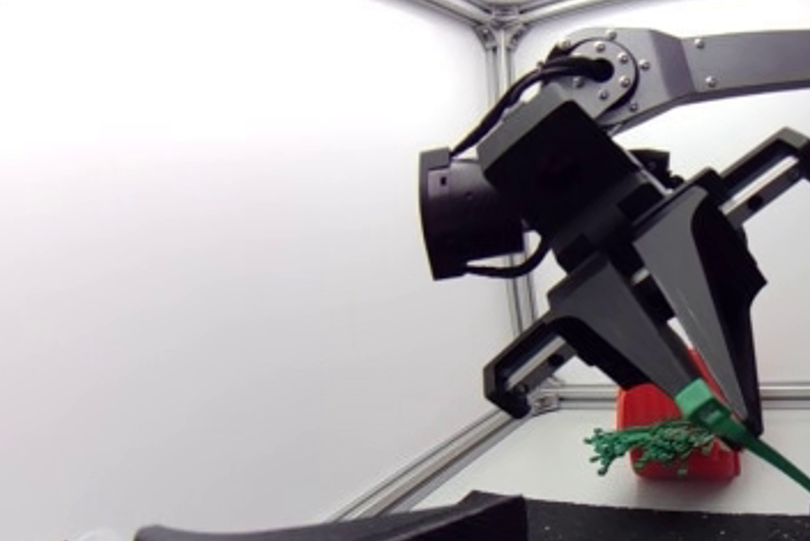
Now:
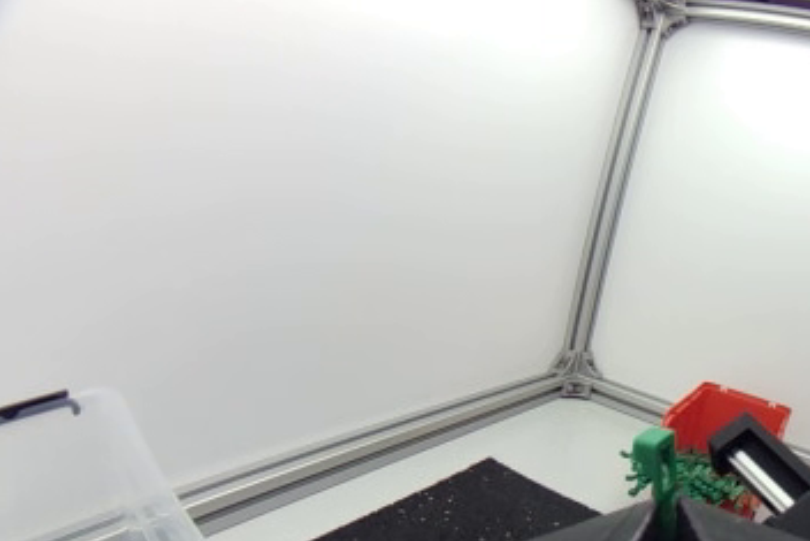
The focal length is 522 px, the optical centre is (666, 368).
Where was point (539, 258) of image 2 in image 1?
[465, 294]
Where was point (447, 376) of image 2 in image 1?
[415, 430]
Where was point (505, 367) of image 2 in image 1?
[469, 405]
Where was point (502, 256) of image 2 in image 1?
[428, 303]
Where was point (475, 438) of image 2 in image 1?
[460, 478]
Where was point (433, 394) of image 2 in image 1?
[408, 452]
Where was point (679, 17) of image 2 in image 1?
[518, 26]
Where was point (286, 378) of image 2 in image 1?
[264, 478]
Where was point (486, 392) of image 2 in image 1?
[458, 434]
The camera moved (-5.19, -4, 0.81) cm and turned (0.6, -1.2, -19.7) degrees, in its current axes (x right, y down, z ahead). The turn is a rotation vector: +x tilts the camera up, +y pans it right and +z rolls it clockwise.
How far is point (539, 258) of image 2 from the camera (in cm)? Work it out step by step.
In image 1: (465, 294)
Lens distortion: too large to triangulate
Depth ≈ 82.3 cm
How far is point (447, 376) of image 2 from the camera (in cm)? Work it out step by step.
In image 1: (415, 430)
Lens distortion: too large to triangulate
Depth ≈ 69.8 cm
